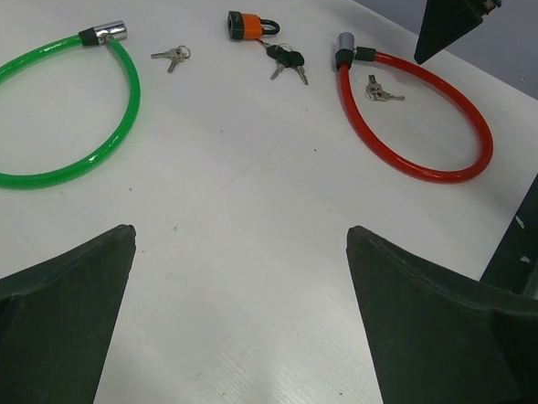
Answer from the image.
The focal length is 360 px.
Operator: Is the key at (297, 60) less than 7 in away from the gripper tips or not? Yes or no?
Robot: no
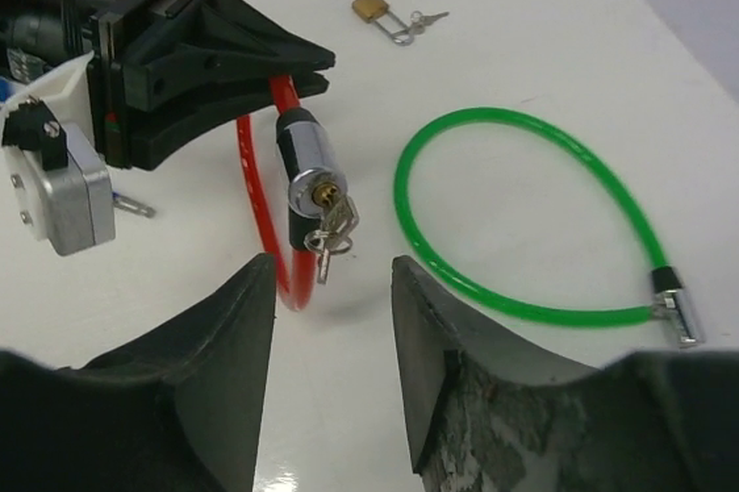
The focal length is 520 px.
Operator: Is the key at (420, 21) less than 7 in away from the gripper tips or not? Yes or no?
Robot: no
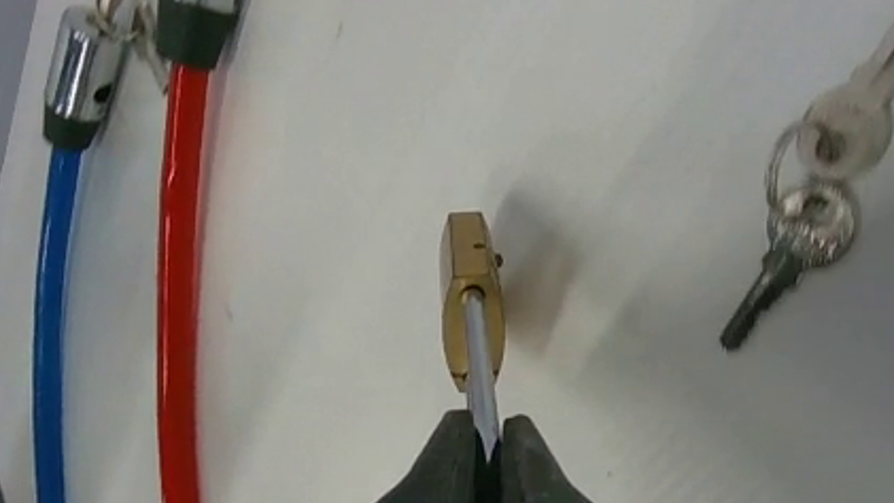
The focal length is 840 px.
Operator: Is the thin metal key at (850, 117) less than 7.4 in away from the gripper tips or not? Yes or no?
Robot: yes
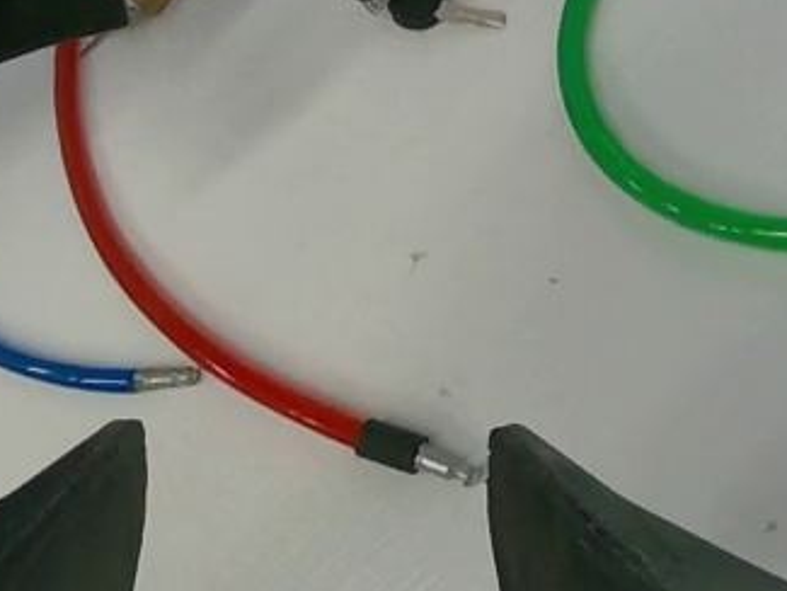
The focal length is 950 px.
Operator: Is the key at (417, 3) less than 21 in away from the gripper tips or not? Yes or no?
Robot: yes
